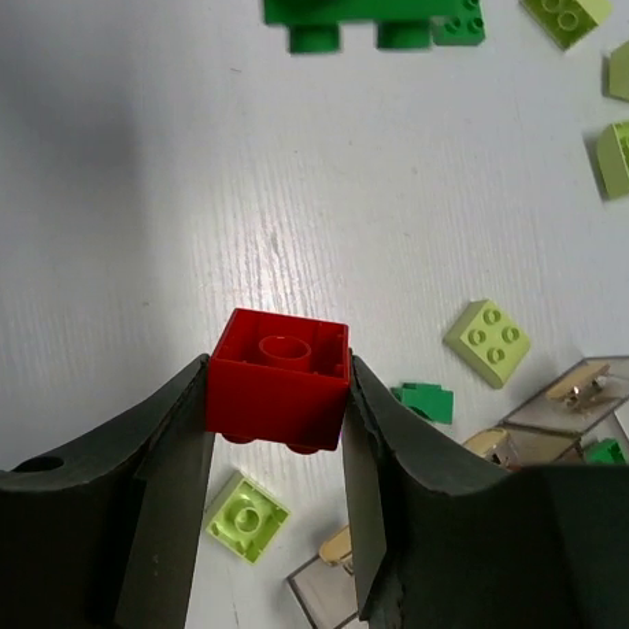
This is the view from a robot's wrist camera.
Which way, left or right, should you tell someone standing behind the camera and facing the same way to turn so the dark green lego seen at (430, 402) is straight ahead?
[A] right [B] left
[A] right
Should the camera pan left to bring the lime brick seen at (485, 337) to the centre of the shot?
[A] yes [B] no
[B] no
